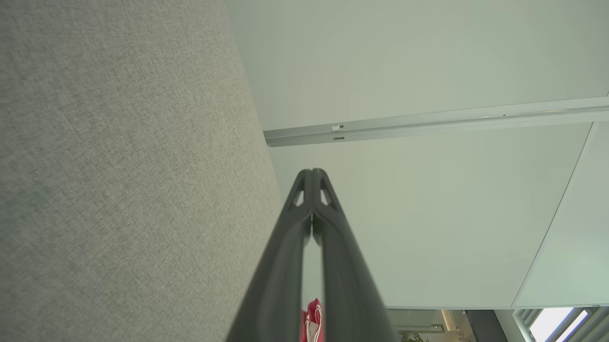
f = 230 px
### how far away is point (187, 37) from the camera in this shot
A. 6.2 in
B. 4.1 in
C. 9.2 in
C

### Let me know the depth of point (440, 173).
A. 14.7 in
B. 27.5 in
B

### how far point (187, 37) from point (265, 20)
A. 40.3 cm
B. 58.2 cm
A

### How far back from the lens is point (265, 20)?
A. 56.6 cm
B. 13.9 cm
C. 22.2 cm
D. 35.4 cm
A

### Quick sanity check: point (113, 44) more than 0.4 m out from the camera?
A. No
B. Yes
A

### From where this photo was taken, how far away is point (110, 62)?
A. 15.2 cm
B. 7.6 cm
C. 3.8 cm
A

